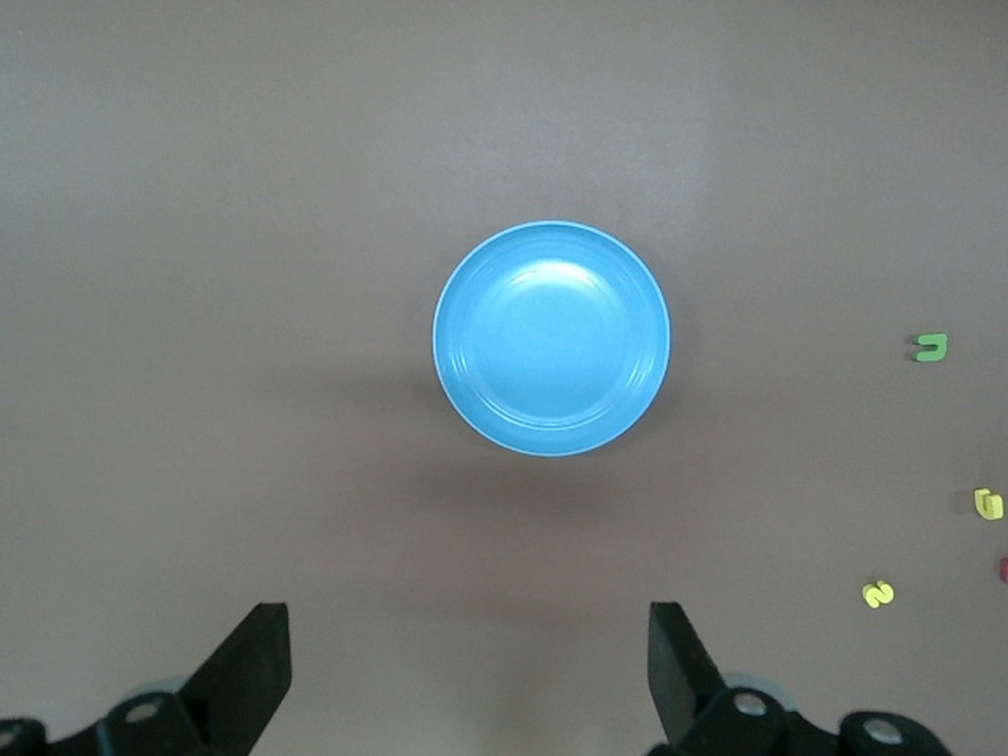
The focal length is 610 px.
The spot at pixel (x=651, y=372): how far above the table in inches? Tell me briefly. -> It's 0.7 inches up.
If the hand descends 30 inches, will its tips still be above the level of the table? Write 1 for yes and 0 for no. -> 0.
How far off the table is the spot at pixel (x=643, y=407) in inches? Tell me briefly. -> It's 0.9 inches up.
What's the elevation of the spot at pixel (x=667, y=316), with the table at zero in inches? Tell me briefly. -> It's 1.0 inches up.
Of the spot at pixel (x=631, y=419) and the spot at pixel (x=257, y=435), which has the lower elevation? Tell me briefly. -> The spot at pixel (x=257, y=435) is lower.
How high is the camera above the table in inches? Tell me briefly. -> It's 20.8 inches up.
